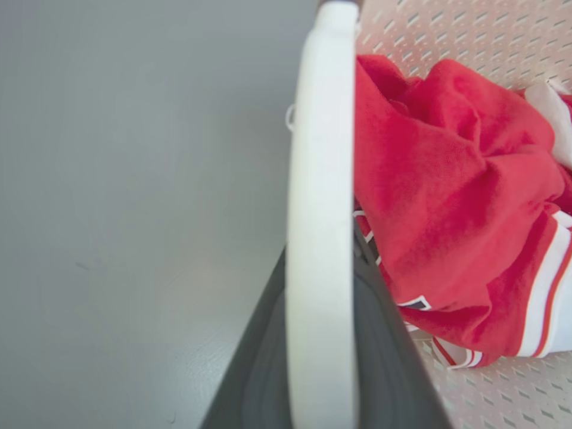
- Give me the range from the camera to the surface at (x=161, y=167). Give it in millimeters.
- The surface at (x=161, y=167) sits about 199mm away.
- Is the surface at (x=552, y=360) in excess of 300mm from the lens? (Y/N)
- N
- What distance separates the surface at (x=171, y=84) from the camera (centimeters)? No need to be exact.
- Around 20cm.
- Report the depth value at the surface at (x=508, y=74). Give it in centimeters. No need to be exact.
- 15cm.
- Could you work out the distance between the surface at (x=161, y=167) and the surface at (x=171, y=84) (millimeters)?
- About 55mm, straight-line.
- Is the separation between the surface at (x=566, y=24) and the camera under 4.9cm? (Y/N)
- N
